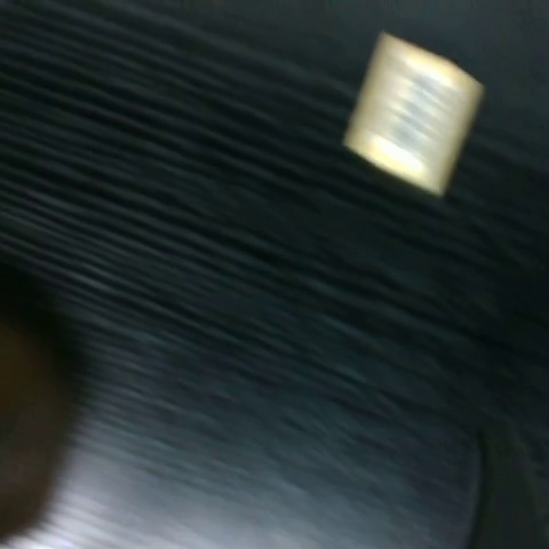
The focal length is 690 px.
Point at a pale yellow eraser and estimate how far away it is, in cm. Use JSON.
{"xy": [418, 105], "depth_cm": 20.9}
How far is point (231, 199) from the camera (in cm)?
22.3
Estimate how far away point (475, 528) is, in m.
0.085
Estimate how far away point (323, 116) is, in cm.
21.7
